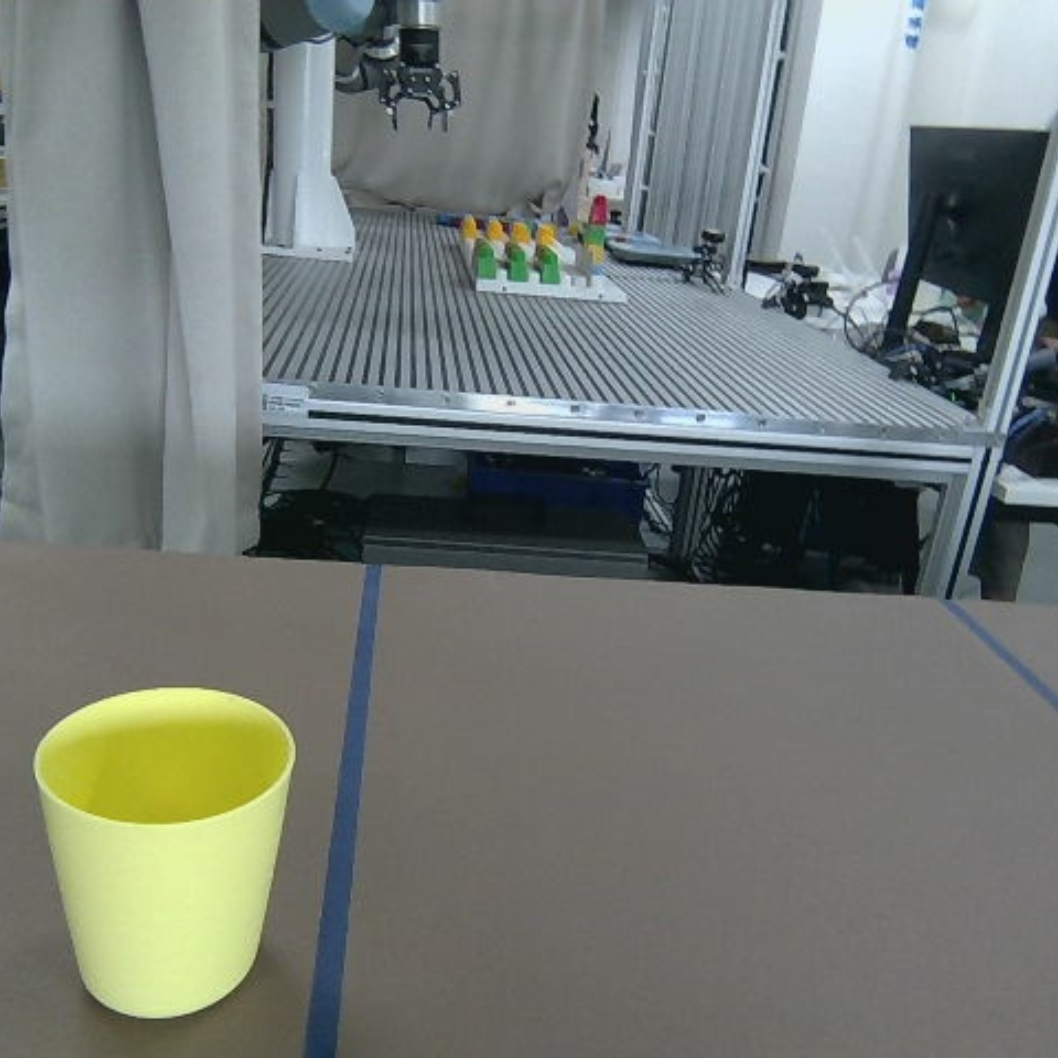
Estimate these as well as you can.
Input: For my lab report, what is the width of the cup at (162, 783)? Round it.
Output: 7 cm
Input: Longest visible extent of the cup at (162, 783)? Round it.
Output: 10 cm
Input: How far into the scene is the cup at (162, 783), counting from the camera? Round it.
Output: 36 cm
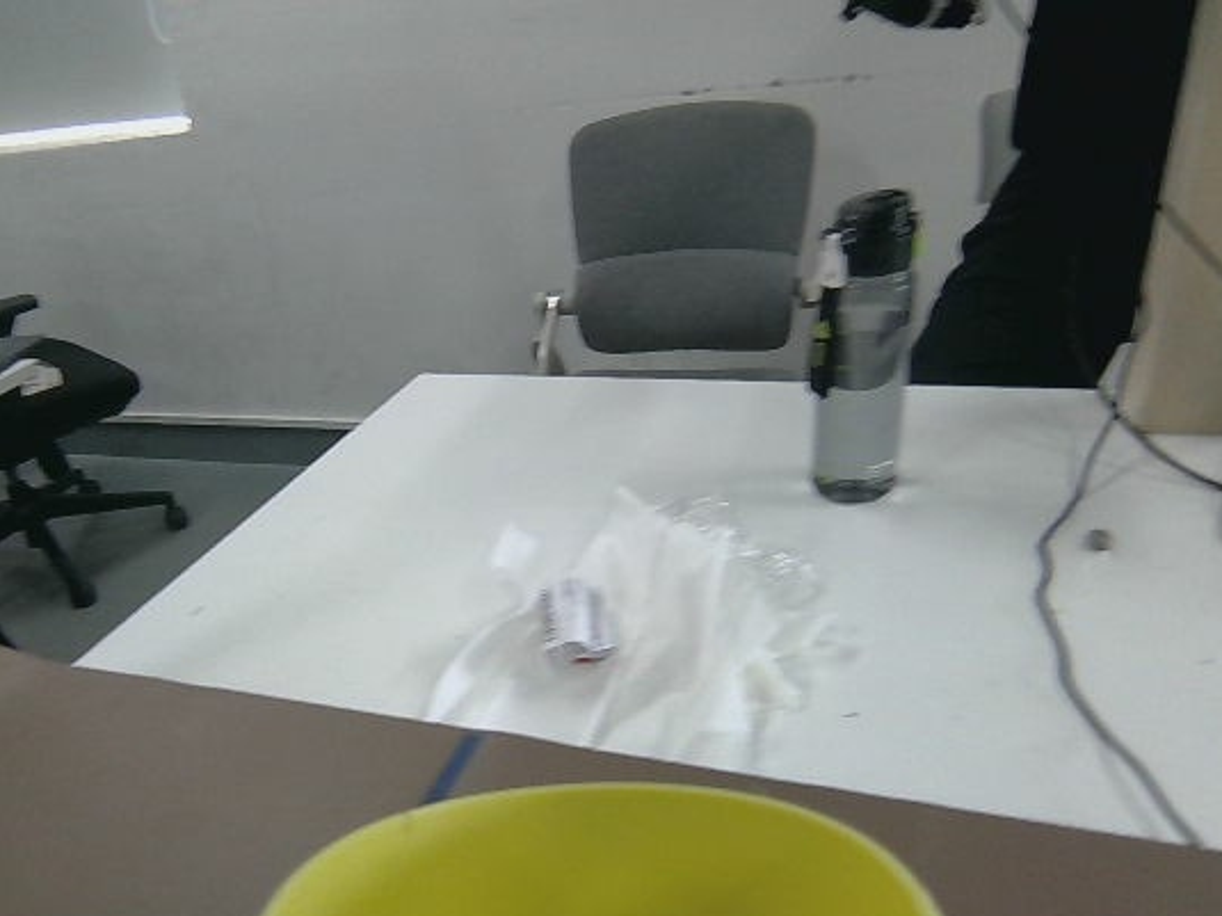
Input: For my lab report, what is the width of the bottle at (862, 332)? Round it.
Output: 7 cm
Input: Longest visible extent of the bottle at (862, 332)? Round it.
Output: 24 cm
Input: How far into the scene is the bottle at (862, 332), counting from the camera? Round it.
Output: 80 cm
